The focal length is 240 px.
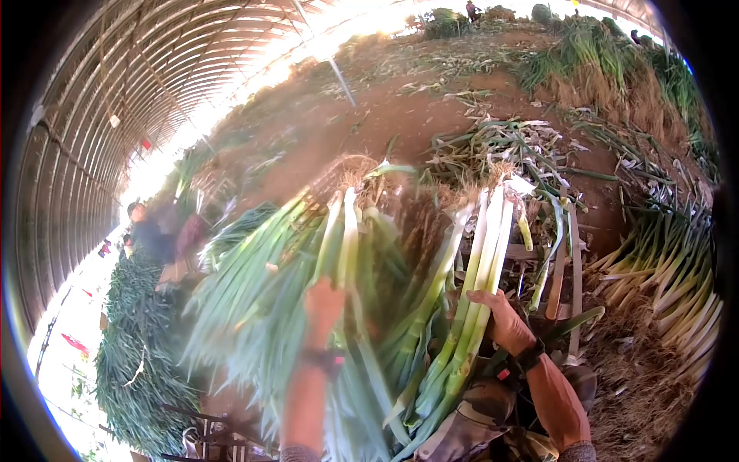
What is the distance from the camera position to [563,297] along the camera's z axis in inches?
24.95

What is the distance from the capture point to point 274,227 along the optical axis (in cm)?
66.4

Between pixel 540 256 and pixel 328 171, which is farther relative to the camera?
pixel 328 171

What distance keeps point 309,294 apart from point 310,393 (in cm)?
18.9

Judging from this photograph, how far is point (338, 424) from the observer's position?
41.4 cm

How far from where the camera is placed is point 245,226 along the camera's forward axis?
5.213ft

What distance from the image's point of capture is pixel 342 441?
0.40m

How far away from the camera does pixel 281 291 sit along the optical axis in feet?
2.00

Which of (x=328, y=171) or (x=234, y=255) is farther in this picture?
(x=328, y=171)

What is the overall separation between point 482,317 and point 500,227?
0.574ft

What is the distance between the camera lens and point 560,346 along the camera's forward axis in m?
0.56

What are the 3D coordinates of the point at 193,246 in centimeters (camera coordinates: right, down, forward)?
(-166.3, 5.5, 179.2)

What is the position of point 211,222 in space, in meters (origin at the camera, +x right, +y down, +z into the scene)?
(-1.679, -0.195, 2.112)

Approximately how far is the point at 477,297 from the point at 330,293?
0.918ft

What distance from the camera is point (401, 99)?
1.94 metres

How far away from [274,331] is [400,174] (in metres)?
0.61

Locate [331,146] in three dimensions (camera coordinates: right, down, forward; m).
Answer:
(-0.321, -0.799, 1.888)

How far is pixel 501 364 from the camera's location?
0.35 m

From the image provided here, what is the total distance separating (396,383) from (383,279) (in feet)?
0.97

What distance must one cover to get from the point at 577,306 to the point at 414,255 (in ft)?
1.63
